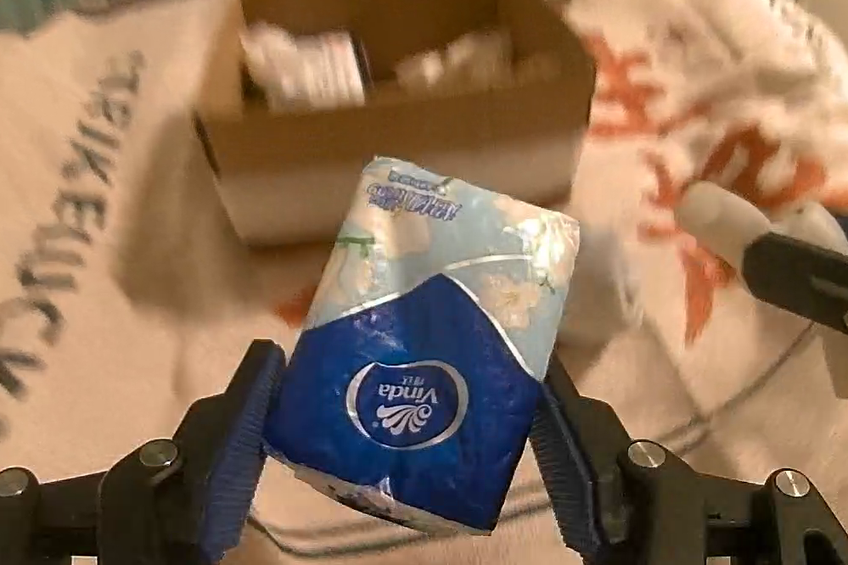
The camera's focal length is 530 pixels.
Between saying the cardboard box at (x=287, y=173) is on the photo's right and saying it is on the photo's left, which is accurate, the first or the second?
the second
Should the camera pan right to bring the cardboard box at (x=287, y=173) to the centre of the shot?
no
